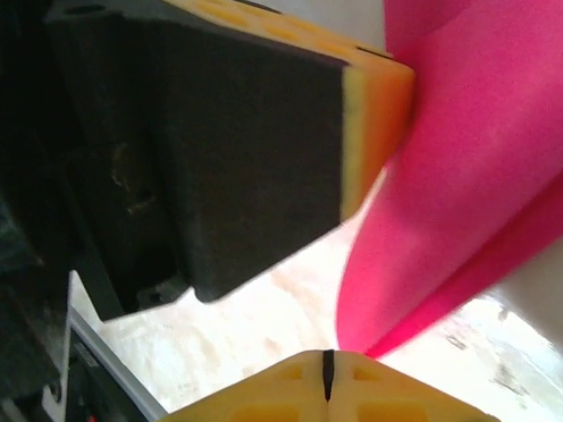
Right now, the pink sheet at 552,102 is 7 centimetres from the gripper tips.
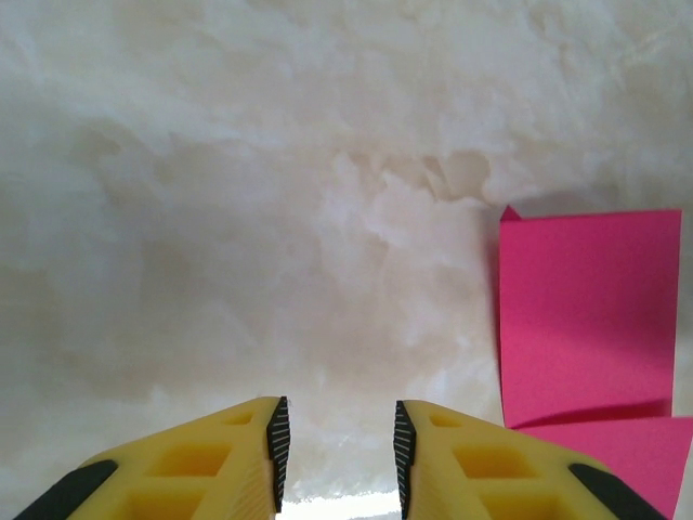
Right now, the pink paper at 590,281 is 16 centimetres from the gripper tips.
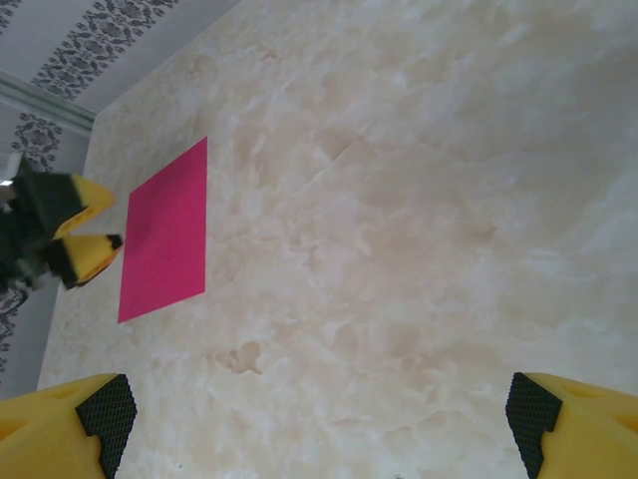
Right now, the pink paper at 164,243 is 42 centimetres from the gripper tips.
